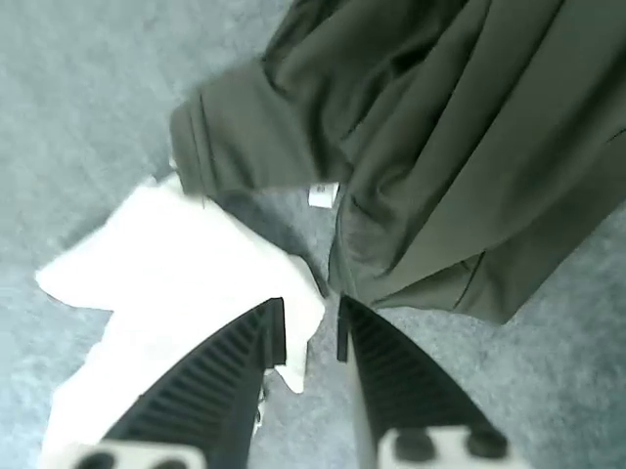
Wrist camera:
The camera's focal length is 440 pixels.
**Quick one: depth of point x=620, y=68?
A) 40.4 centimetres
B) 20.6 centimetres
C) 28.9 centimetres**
B

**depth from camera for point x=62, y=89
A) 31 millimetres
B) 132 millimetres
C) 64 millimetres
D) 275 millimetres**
D

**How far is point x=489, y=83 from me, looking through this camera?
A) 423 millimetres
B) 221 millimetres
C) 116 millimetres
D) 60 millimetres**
B

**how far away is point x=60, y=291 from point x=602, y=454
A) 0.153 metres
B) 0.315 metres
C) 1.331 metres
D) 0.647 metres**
B

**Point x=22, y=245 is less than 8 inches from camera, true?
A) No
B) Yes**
A

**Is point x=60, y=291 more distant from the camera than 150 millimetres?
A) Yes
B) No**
A

